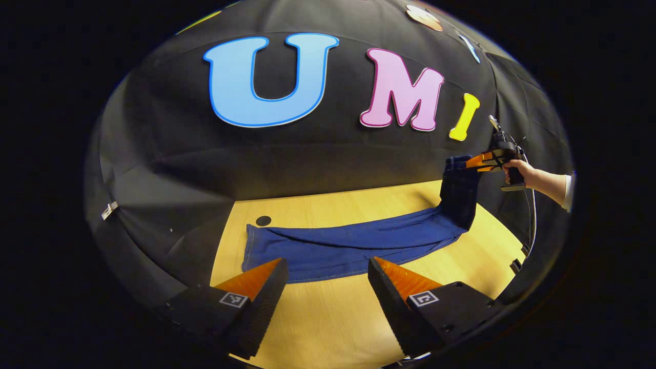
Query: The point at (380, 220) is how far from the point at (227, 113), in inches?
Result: 23.5 in
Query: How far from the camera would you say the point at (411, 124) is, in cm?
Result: 48.1 cm
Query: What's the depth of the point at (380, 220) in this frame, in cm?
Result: 54.4 cm
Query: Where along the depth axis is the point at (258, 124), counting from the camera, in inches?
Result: 14.9 in
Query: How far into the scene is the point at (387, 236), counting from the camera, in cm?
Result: 48.7 cm
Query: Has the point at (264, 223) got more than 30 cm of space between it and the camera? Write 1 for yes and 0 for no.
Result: 1
